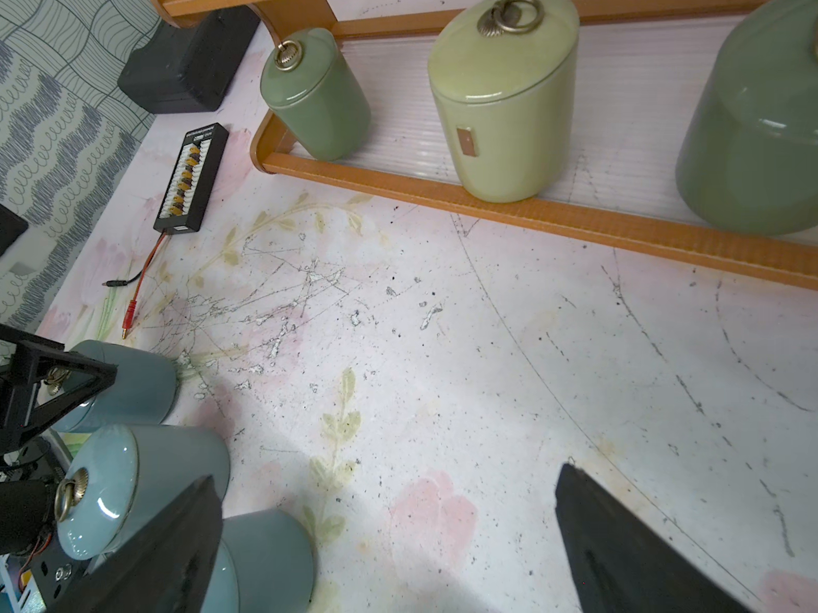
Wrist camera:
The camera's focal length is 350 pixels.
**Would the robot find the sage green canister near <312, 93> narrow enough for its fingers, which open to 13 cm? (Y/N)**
Y

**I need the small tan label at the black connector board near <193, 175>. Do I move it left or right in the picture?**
left

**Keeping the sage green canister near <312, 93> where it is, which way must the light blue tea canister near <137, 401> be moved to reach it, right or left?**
right

